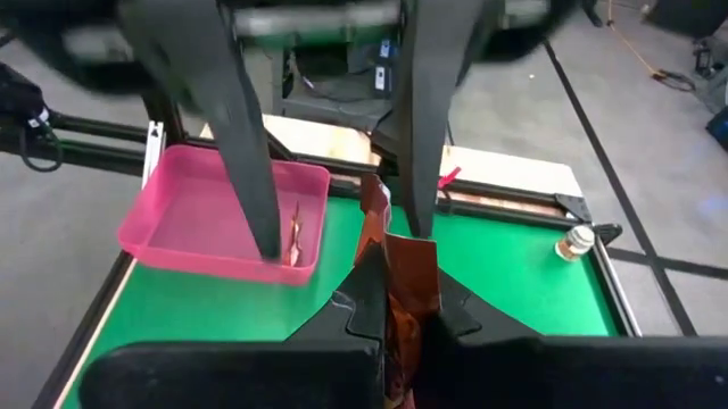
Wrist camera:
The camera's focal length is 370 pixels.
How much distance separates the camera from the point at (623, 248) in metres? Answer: 1.83
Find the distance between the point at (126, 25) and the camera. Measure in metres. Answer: 0.10
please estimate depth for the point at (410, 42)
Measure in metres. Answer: 0.11
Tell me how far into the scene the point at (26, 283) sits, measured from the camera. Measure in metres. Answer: 1.22
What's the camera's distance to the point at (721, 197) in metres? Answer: 2.24
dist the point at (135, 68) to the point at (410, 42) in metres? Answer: 0.10
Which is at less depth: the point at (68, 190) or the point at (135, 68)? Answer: point at (135, 68)
